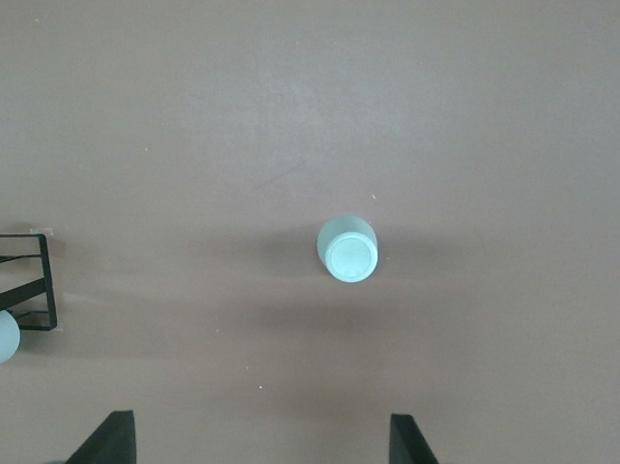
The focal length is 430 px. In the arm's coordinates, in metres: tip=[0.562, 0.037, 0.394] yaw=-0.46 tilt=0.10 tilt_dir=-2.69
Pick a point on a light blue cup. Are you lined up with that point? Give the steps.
Light blue cup: at (345, 238)
Going straight down, the gripper lands at: (302, 254)
Error right in the picture ≈ 0.048 m
Error up in the picture ≈ 0.031 m
Picture right, in the arm's axes = (cos(yaw), sin(yaw)) = (cos(-0.46), sin(-0.46)) = (0.896, -0.444)
Picture up, in the arm's axes = (-sin(yaw), cos(yaw)) = (0.444, 0.896)
Move = error right × picture right + error up × picture up = 0.048 × (0.896, -0.444) + 0.031 × (0.444, 0.896) = (0.057, 0.006) m
Target = tip + move = (0.562, 0.037) + (0.057, 0.006) = (0.619, 0.043) m
Length of the move = √(0.057² + 0.006²) = 0.057 m
Lined up (within 0.02 m)? 0.057 ≥ 0.02, so no
